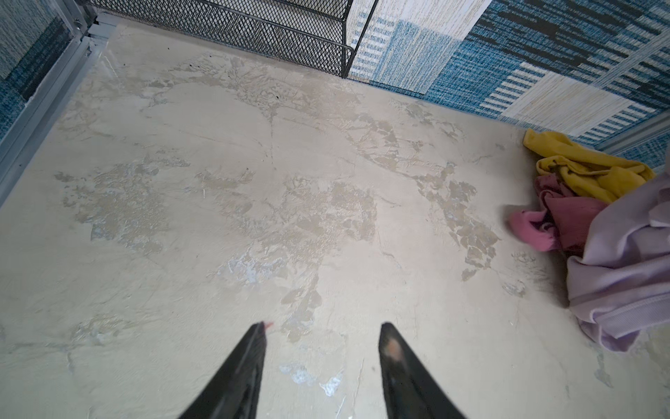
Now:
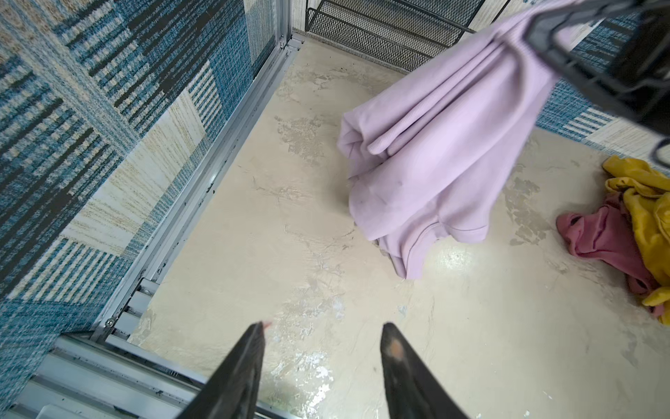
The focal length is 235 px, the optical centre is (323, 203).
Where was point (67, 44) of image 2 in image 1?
out of view
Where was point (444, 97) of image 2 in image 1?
moved
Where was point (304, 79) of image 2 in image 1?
[119, 91]
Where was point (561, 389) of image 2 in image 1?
out of view
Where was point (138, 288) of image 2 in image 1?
out of view
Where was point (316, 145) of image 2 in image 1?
[152, 210]
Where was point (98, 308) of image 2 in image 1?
out of view
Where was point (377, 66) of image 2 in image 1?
[249, 56]
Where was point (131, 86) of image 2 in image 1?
out of view
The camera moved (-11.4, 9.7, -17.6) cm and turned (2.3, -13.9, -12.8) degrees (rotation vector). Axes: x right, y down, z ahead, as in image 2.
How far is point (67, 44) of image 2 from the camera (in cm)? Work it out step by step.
Same point in image 1: out of view, so can't triangulate
Depth by eye ≈ 22.1 cm
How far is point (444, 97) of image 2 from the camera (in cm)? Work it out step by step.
Same point in image 1: it moved, so can't triangulate
Depth by eye ≈ 22.3 cm
